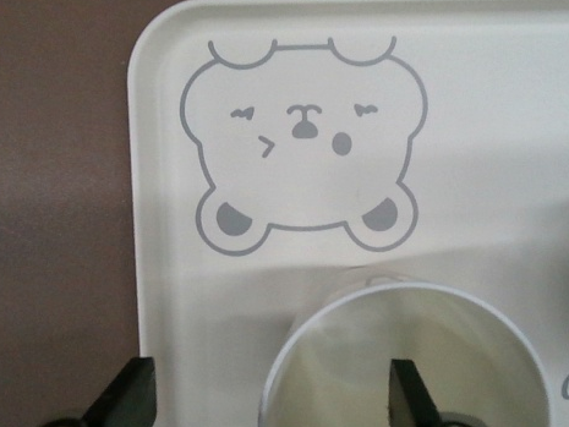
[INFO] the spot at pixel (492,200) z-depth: 199mm
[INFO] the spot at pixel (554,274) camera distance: 200mm
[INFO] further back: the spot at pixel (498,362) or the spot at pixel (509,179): The spot at pixel (509,179)
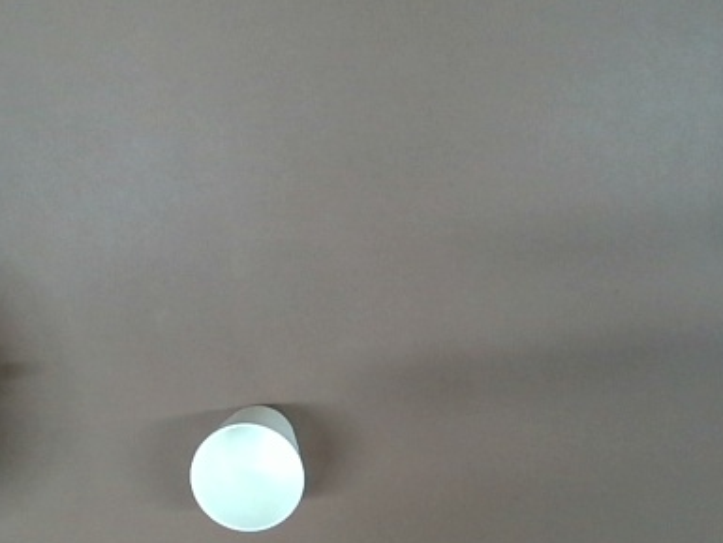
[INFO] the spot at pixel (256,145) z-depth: 536mm
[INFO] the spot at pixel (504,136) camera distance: 545mm
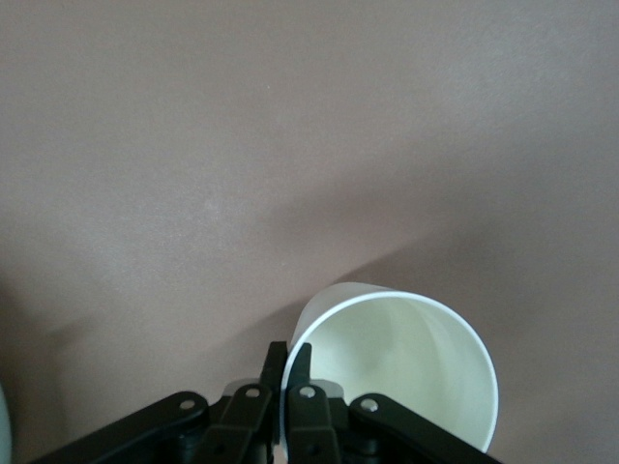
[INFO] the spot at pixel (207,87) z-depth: 229mm
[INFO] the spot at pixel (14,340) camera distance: 235mm
